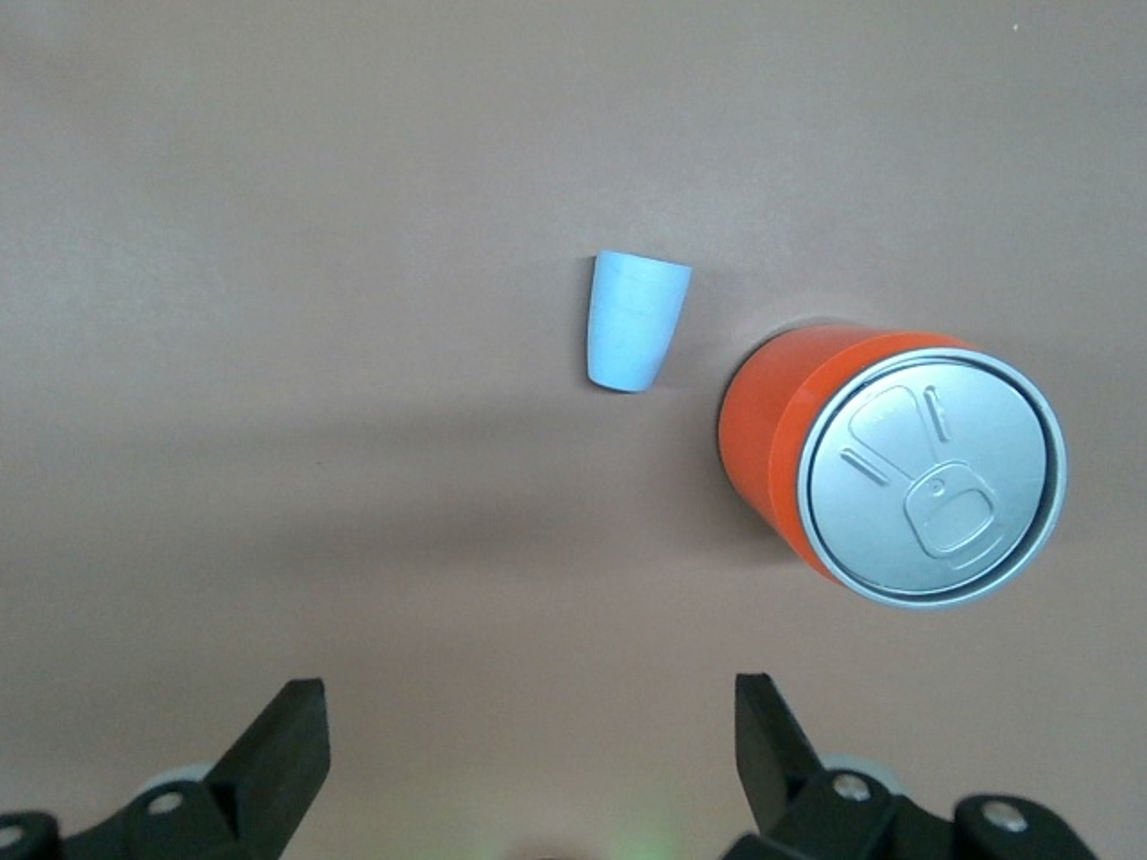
Query: Can you estimate how long the can at (x=902, y=455) is? Round it. Reply in plain English.
Result: A ruler laid along the can at (x=902, y=455) would read about 25 centimetres.
Query: Can u tell how long the light-blue cup at (x=638, y=291) is
Round it. Reply in plain English.
Result: The maximum extent of the light-blue cup at (x=638, y=291) is roughly 11 centimetres.
Query: Could you estimate how far the can at (x=902, y=455) is from the camera? Round it. Reply in plain English.
Result: The z-distance from the camera to the can at (x=902, y=455) is 42 centimetres.
Query: width of the can at (x=902, y=455)? Round it. Reply in plain English.
Result: To fit around the can at (x=902, y=455), the fingers should spread 16 centimetres.
Query: Not the length, the width: how wide is the light-blue cup at (x=638, y=291)? Round it. Reply in plain English.
Result: The light-blue cup at (x=638, y=291) measures 7 centimetres across.
Query: So how far is the can at (x=902, y=455) from the light-blue cup at (x=638, y=291)? Round it. Reply in plain English.
Result: The distance of the can at (x=902, y=455) from the light-blue cup at (x=638, y=291) is about 23 centimetres.
